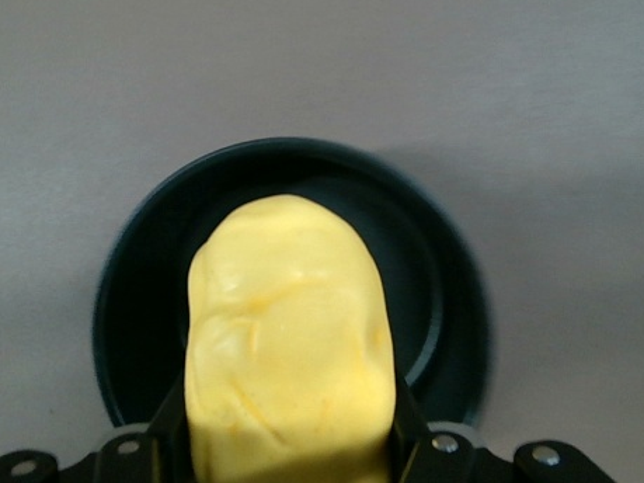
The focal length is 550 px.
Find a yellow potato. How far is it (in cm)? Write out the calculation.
Pixel: (289, 360)
Endpoints: (185, 362), (392, 362)
Size in the image = 392 - 185 = 207 px
Physical size ≈ 4.7 cm
Distance from the camera = focal length × physical size / size in the image = 550 × 4.7 / 207 = 12.5 cm
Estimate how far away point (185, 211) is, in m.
0.282
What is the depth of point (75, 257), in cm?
32.4
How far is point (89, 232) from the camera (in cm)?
32.3
